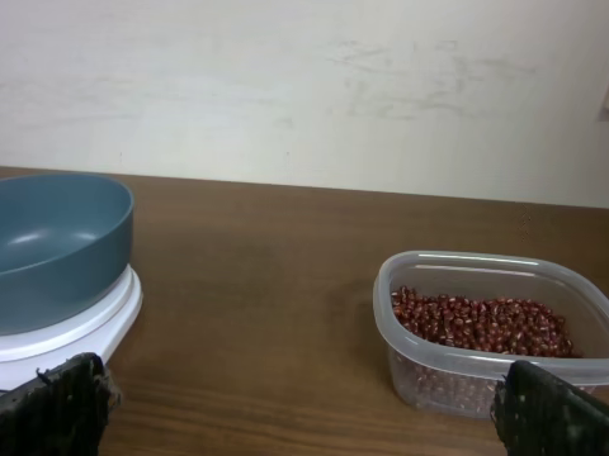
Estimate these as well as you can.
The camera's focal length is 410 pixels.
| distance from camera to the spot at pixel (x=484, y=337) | 0.29 m |
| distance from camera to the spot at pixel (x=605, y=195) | 0.60 m |
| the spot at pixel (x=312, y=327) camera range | 0.36 m |
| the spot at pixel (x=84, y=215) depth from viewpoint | 0.38 m |
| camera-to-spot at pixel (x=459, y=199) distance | 0.61 m |
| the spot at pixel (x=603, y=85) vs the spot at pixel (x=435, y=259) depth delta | 0.20 m |
